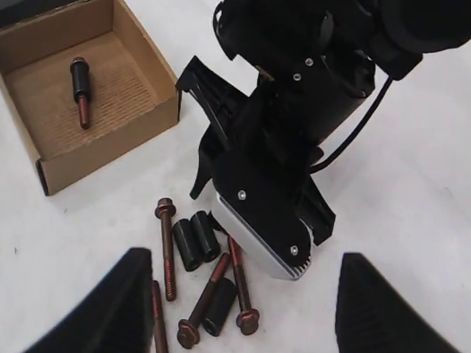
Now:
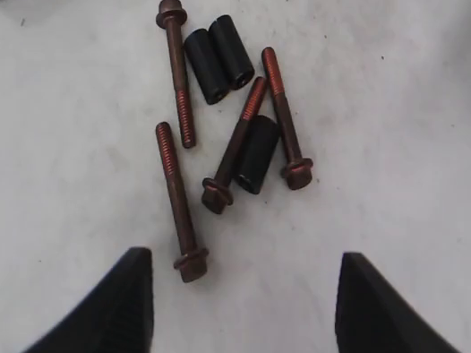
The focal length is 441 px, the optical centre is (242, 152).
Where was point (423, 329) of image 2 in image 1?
on the gripper
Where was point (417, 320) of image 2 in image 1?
on the gripper
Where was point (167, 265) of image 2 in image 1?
out of view
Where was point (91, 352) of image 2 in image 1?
on the gripper
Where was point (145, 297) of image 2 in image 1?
on the gripper
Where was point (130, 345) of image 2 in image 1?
on the gripper
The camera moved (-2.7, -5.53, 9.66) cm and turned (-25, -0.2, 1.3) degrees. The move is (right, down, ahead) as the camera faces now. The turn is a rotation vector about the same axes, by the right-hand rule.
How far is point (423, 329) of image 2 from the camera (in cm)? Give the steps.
Same point in image 1: it moves with the camera, so can't triangulate
Estimated depth ≈ 8.6 cm
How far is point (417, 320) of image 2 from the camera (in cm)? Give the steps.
Same point in image 1: it moves with the camera, so can't triangulate
Estimated depth ≈ 8.9 cm
